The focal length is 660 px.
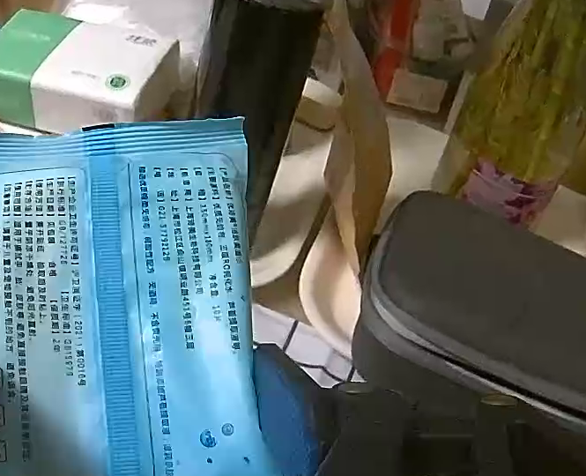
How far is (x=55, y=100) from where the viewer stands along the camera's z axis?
41.6 centimetres

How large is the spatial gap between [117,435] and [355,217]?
320mm

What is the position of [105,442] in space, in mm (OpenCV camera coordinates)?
(-33, 38, 114)

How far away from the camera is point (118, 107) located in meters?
0.410

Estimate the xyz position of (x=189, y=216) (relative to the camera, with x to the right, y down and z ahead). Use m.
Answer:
(-0.022, -0.004, 0.137)

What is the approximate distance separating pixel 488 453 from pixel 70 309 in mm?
84

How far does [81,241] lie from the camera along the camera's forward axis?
0.130m

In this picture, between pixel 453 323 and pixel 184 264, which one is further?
pixel 453 323

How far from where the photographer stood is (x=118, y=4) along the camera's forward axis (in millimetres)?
504

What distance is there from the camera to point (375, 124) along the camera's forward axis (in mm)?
452

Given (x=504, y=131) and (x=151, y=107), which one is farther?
(x=504, y=131)

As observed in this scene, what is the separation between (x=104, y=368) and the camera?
0.395ft

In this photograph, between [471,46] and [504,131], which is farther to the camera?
[471,46]

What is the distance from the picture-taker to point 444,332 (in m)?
0.345

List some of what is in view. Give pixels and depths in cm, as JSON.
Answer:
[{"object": "black flask", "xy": [268, 45], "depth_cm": 34.5}, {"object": "grey zip case", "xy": [523, 318], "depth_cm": 36.8}]

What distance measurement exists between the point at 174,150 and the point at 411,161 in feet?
1.573

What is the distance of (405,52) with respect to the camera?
0.785 metres
